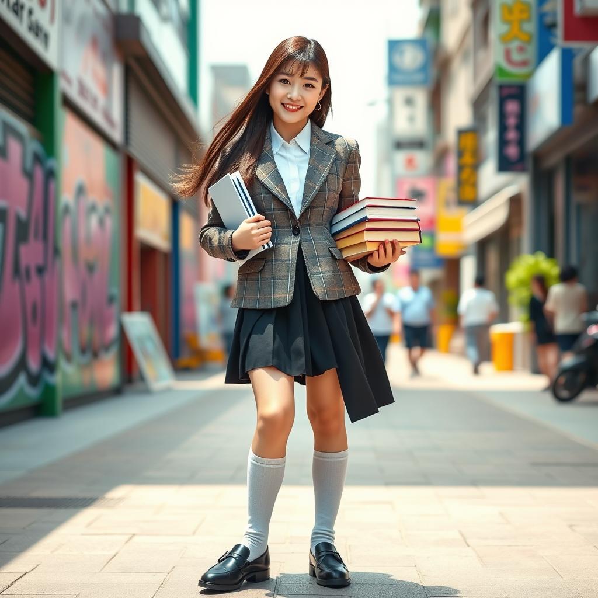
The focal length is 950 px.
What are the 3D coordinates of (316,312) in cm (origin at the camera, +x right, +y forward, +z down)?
(6, 343, 5)

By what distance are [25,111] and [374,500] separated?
5.85 m

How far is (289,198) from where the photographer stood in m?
3.46

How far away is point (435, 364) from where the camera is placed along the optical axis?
71.8 feet

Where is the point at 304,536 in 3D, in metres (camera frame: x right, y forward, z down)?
(0.02, 4.20, 1.05)

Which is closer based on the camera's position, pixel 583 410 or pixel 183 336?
pixel 583 410

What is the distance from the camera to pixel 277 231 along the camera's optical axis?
344cm

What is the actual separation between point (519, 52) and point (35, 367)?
10358 millimetres

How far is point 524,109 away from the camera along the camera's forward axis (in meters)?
16.8

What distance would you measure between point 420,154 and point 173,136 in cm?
1857

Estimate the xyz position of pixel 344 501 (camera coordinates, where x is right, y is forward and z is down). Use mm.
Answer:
(240, 5031, 1077)

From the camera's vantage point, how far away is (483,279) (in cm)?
1641

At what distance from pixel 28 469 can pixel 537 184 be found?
1292 centimetres

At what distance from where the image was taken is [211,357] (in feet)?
66.0

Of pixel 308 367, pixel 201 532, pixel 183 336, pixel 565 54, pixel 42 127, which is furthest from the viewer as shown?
pixel 183 336

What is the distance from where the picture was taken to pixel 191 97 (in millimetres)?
21562

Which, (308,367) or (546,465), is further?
(546,465)

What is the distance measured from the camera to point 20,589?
3318mm

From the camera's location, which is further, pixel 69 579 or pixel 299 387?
pixel 299 387

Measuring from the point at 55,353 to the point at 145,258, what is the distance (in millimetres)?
8216

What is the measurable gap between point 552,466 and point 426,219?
1021 inches

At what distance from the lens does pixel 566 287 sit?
11.7m

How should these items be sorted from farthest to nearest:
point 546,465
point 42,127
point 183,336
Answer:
point 183,336
point 42,127
point 546,465
